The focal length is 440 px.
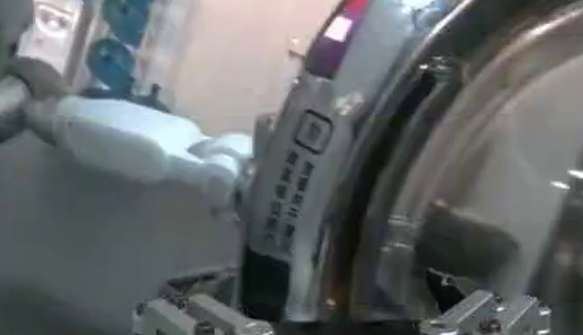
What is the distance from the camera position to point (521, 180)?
207 millimetres

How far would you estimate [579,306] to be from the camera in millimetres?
213

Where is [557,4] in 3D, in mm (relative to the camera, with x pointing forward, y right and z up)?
(172, 108, 66)

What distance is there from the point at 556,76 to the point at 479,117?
0.041 metres

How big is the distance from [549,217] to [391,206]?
0.297 feet

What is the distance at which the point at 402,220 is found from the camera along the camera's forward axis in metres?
0.190

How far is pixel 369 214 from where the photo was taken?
18.2cm

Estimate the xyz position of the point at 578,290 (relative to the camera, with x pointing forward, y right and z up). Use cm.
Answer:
(21.4, 14.8, -6.4)

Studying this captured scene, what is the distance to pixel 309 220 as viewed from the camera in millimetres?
175

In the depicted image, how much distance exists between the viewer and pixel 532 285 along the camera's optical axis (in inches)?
8.39

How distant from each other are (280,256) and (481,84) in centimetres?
11.3

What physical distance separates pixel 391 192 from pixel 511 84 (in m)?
0.074

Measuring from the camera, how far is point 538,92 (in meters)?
0.197

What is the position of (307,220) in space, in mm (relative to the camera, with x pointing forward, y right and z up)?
(175, 7, -21)

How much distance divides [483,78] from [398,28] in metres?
0.049

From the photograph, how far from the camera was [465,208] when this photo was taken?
0.675 feet

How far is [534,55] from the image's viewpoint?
18.6 cm

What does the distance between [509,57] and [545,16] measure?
0.020 metres
